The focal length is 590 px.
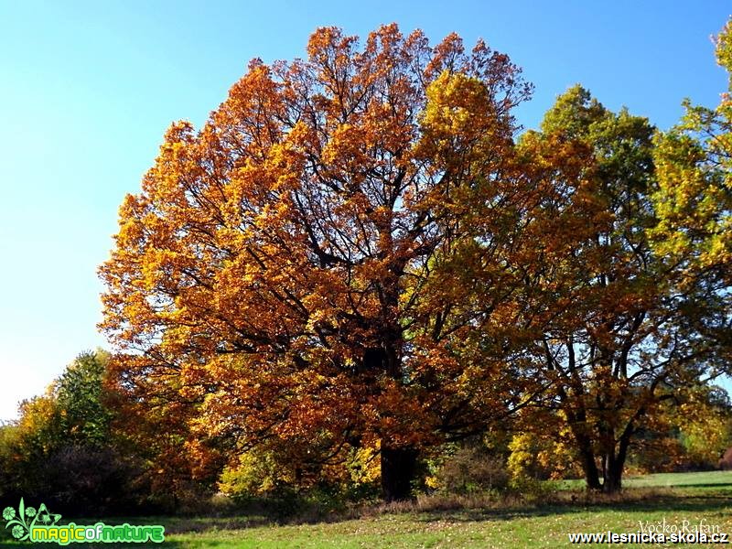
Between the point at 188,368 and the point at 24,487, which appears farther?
the point at 24,487

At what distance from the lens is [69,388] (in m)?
33.5

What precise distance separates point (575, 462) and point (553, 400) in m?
10.9

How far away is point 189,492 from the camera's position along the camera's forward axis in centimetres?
2741

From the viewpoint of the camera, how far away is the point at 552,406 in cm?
2119

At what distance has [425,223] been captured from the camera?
67.7ft

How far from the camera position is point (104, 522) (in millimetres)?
21078

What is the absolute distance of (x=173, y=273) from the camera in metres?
19.3

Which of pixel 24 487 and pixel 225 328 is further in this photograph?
pixel 24 487

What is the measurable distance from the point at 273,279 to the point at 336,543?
25.7 feet

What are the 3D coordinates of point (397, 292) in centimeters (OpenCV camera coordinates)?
(108, 61, 2016)

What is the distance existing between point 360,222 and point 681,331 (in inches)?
519

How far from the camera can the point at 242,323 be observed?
19.0 metres

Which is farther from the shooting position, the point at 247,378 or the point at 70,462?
the point at 70,462

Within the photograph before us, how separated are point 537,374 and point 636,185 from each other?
425 inches

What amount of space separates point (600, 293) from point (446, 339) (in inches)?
203

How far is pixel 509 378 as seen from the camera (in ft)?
61.2

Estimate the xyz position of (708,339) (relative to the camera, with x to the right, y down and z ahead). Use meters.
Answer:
(12.60, 2.41, 21.64)

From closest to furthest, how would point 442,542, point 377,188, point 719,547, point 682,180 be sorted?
1. point 719,547
2. point 442,542
3. point 682,180
4. point 377,188

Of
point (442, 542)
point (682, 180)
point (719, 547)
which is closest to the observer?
point (719, 547)

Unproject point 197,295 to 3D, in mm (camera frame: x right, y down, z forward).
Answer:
(-5371, 655, 18719)

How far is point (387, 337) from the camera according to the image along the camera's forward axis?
65.2 feet

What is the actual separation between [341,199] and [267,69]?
630cm
